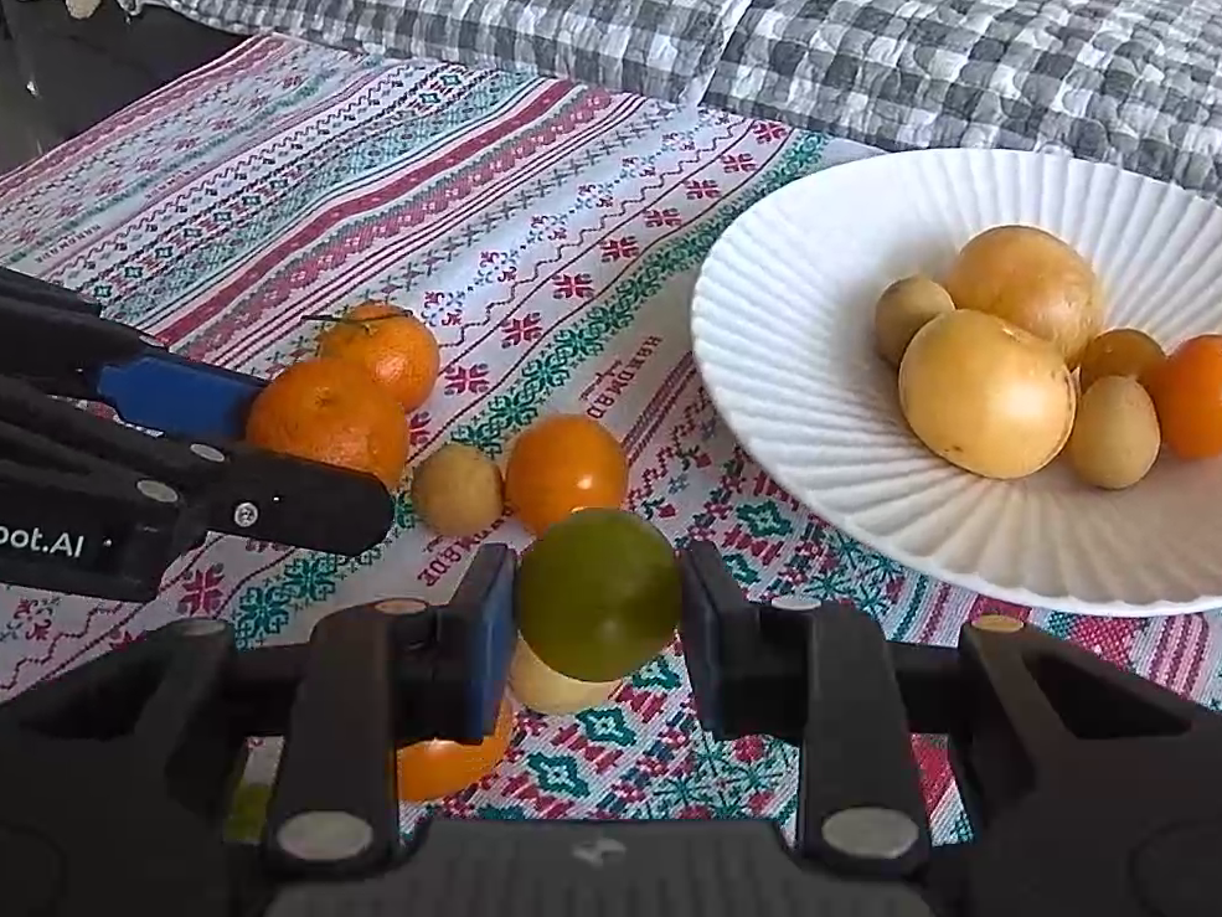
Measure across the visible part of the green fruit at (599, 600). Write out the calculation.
Physical size ≈ 2.6 cm
Opposite edges: (599, 509), (599, 680)
Size in the image = 680 - 509 = 171 px
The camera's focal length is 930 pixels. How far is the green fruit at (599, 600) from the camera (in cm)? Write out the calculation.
Distance from the camera = focal length * physical size / size in the image = 930 * 2.6 / 171 = 14.1 cm
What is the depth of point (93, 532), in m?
0.123
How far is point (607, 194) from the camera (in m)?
0.390
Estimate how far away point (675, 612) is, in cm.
13.3
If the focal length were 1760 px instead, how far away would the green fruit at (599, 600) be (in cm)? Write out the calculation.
Distance from the camera = focal length * physical size / size in the image = 1760 * 2.6 / 171 = 26.8 cm
